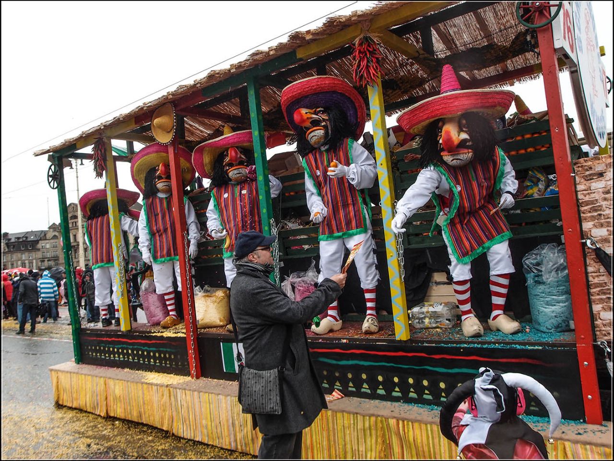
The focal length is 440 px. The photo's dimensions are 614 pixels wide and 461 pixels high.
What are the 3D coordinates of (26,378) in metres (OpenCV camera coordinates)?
(-4.60, 2.42, 7.16)

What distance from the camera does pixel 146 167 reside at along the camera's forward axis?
532cm

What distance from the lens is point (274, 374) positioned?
93.3 inches

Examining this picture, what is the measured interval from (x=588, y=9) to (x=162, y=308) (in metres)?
5.59

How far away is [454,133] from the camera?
3055mm

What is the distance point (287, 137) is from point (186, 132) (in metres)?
1.40

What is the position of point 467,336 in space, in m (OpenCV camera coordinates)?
(1.13, 0.75, 3.07)

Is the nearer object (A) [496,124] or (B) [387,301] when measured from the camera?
(A) [496,124]

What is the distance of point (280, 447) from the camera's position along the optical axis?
243 cm

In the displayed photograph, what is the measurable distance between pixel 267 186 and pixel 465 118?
179 centimetres

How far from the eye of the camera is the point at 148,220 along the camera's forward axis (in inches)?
209

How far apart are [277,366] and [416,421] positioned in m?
1.12

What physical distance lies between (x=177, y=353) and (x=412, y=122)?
3394 mm

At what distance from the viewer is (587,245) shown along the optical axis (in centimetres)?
255

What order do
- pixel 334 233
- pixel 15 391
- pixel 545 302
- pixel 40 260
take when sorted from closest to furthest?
pixel 545 302 < pixel 334 233 < pixel 15 391 < pixel 40 260

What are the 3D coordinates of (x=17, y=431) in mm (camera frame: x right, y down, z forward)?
(-3171, 2202, 4785)

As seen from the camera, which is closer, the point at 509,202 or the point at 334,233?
the point at 509,202

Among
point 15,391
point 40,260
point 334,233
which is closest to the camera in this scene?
point 334,233

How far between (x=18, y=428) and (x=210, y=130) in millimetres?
4162

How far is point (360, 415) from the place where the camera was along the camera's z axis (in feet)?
10.3

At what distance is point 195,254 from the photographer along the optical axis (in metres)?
5.09

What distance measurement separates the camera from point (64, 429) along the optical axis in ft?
15.7

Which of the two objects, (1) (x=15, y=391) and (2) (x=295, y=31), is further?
(1) (x=15, y=391)
